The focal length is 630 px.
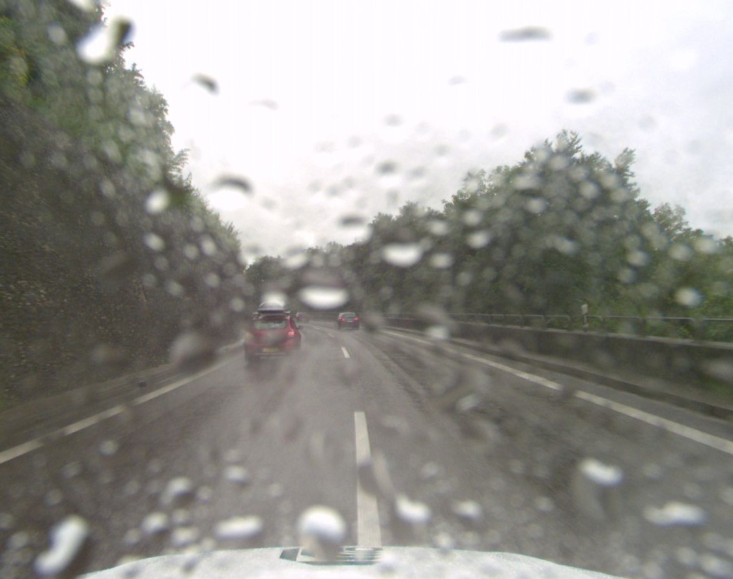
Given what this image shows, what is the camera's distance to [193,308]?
24.1 metres

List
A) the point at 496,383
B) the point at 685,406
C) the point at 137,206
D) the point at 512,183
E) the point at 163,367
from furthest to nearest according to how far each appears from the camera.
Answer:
1. the point at 512,183
2. the point at 137,206
3. the point at 163,367
4. the point at 496,383
5. the point at 685,406

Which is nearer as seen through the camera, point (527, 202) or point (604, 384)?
point (604, 384)

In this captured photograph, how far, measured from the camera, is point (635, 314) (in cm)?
2391

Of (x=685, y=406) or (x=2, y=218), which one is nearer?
(x=685, y=406)

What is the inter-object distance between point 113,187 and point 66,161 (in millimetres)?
3101

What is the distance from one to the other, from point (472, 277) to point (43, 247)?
34.8 m

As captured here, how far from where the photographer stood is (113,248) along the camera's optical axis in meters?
16.9

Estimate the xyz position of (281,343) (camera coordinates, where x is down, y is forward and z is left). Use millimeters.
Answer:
(1619, 18769, 2626)

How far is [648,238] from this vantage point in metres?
34.2

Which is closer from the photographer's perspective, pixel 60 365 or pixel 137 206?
pixel 60 365

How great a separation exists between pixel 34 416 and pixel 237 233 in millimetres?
48077

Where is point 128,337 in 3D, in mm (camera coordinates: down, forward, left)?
(1198, 15677, 6115)

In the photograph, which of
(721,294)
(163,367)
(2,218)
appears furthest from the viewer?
(721,294)

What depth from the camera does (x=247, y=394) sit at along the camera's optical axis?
18.6 meters

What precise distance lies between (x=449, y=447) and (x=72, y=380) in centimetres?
824

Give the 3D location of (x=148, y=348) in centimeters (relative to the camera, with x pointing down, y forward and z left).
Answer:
(160, 1700, 608)

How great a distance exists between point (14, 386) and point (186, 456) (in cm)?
519

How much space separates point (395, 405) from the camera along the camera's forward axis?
33.4 feet

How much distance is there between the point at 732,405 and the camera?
28.6ft

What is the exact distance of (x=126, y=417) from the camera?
9.15 m

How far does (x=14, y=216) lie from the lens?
11.7 meters

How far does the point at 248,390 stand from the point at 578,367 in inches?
369
